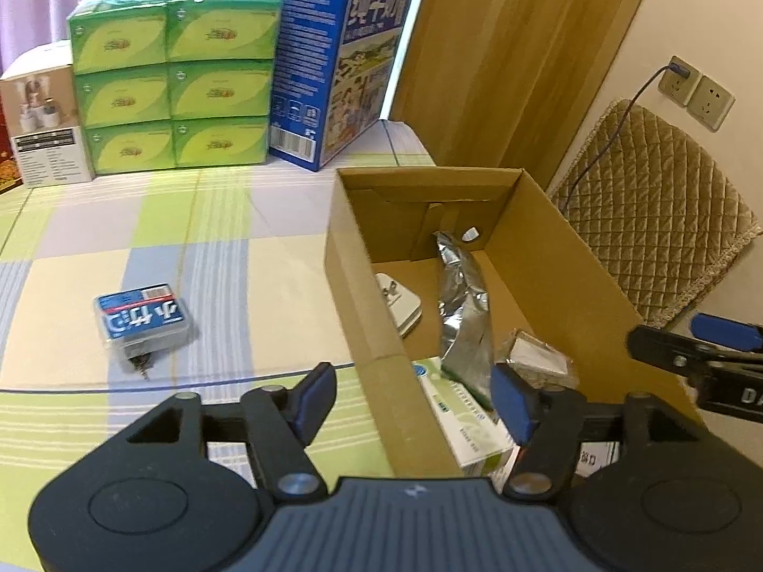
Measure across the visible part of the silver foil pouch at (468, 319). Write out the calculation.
Real size: about 4.5 cm
Edge pixels: (441, 321), (490, 319)
Apparent size = sqrt((490 - 441)^2 + (321 - 319)^2) = 49 px
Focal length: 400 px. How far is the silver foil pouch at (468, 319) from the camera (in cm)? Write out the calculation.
Depth = focal length * real size / apparent size = 400 * 4.5 / 49 = 36.7 cm
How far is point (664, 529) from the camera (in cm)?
4.2
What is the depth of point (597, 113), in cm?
81.5
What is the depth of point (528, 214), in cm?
42.0
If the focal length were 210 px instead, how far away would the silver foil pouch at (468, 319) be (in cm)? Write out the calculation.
Depth = focal length * real size / apparent size = 210 * 4.5 / 49 = 19.3 cm
